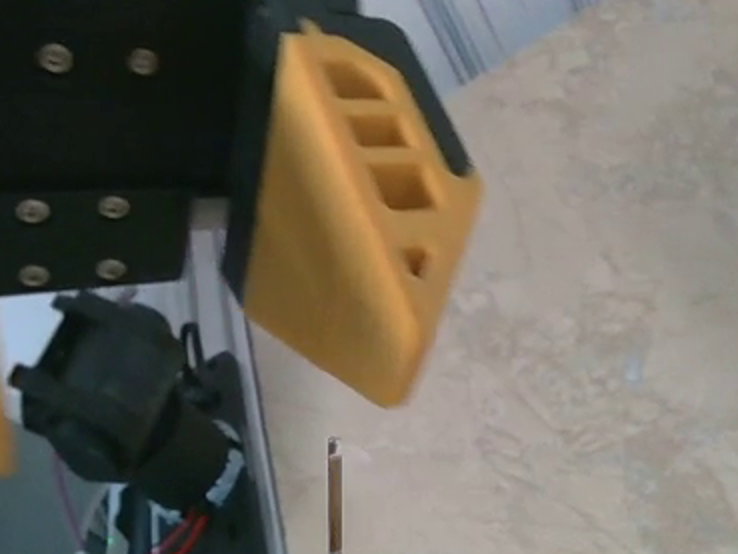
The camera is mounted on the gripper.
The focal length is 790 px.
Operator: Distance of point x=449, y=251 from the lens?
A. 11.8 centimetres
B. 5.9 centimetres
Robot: A. 11.8 centimetres
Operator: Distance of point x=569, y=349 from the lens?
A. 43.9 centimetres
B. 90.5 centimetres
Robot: A. 43.9 centimetres
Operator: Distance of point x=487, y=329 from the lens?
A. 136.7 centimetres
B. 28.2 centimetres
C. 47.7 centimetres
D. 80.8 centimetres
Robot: C. 47.7 centimetres
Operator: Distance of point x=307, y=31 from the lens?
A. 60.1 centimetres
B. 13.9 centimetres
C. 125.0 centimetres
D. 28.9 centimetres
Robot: B. 13.9 centimetres
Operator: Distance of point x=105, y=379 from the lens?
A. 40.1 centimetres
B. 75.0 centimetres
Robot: A. 40.1 centimetres
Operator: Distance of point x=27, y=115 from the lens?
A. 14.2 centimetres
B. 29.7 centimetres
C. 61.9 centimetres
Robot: A. 14.2 centimetres
